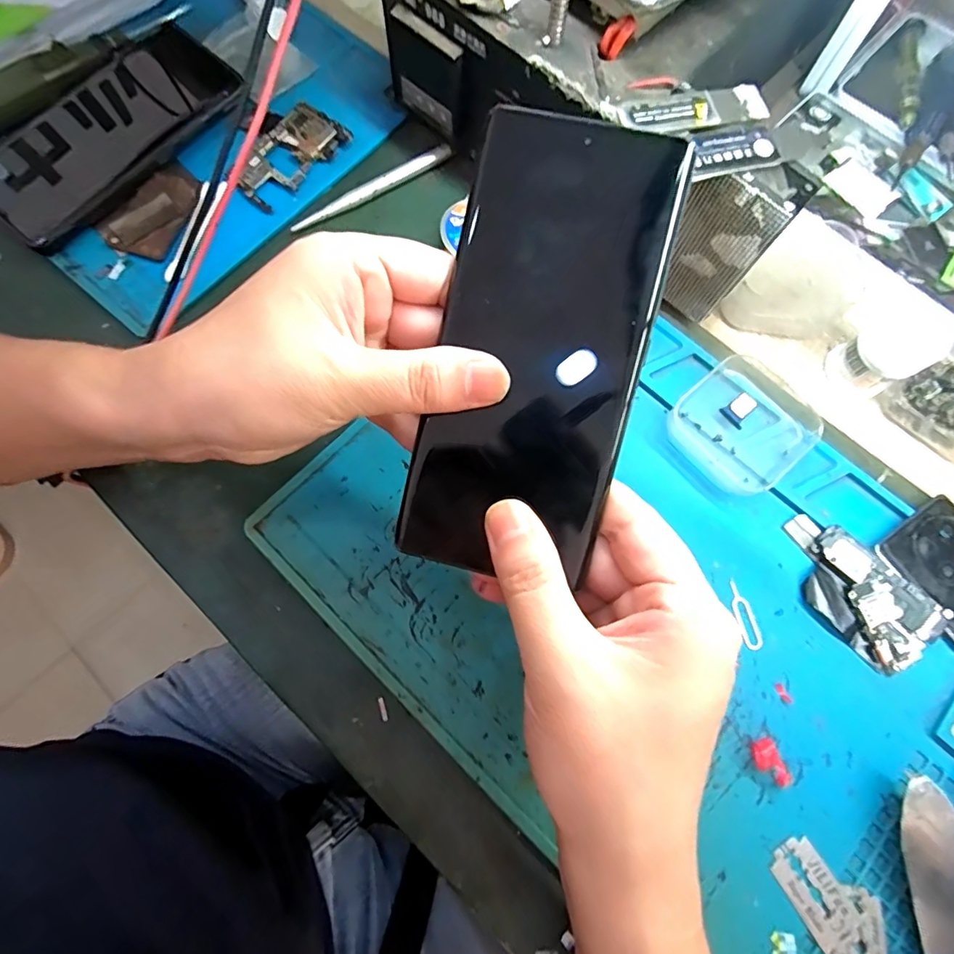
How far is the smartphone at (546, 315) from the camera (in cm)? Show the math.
Opposite edges: (595, 121), (482, 575)
Actual span across the view ~ 17.1 cm
Span in the image = sqrt((595 - 482)**2 + (575 - 121)**2) = 468 px
Focal length ~ 490 px
Depth = focal length * actual span / span in the image = 490 * 17.1 / 468 = 17.9 cm
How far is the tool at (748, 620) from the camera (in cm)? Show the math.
Opposite edges: (731, 580), (758, 650)
Actual span across the view ~ 3.8 cm
Span in the image = sqrt((758 - 731)**2 + (650 - 580)**2) = 75 px
Depth = focal length * actual span / span in the image = 490 * 3.8 / 75 = 24.8 cm
